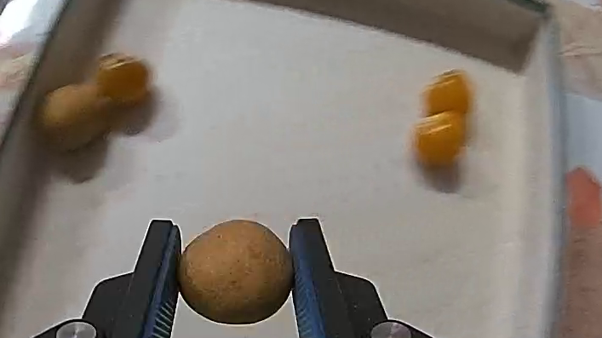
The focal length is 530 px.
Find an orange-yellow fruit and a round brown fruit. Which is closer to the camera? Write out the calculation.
Orange-yellow fruit: pixel (440, 138), depth ~ 19.7 cm
Round brown fruit: pixel (232, 269), depth ~ 10.4 cm
Depths: 10.4 < 19.7
Closer: round brown fruit
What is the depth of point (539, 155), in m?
0.20
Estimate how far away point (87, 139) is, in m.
0.20
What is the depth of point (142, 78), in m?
0.21
